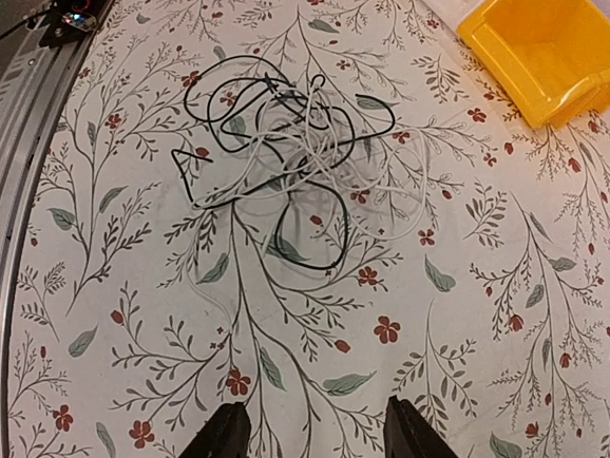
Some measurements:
A string stretched from the surface at <519, 210> to the surface at <252, 454> would measure 25.2 centimeters.
The real-world distance between the surface at <43, 266> and the surface at <120, 444> is approximately 14.2 centimeters.
From the look of it, the surface at <519, 210> is 24.1 centimeters from the camera.
